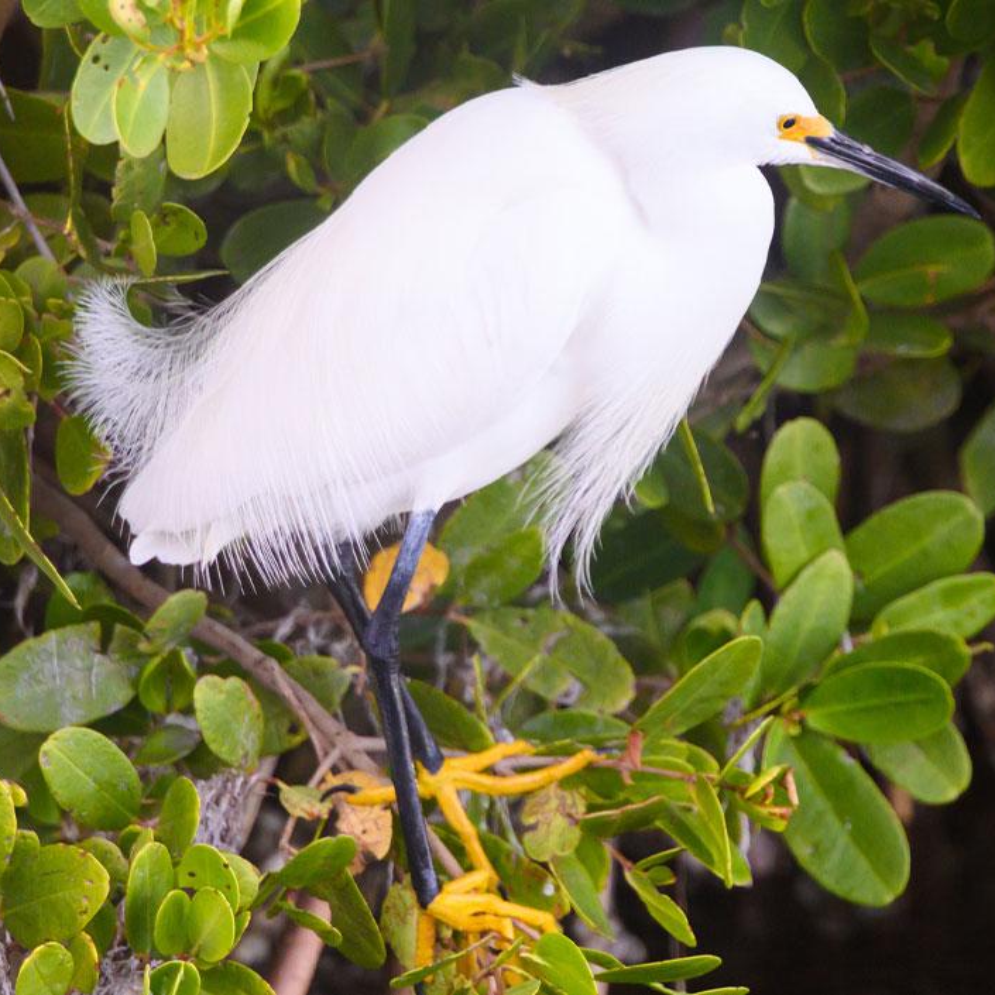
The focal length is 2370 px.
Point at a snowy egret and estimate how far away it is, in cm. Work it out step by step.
Location: (463, 340)
Endpoints: (139, 562), (812, 102)
Apparent span = sqrt((812 - 139)^2 + (562 - 102)^2) = 815 px
True span ≈ 33.0 cm
Distance from the camera = focal length * true span / apparent span = 2370 * 33.0 / 815 = 96.0 cm
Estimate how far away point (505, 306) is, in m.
0.94
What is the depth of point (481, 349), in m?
0.94
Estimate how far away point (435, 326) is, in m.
0.95
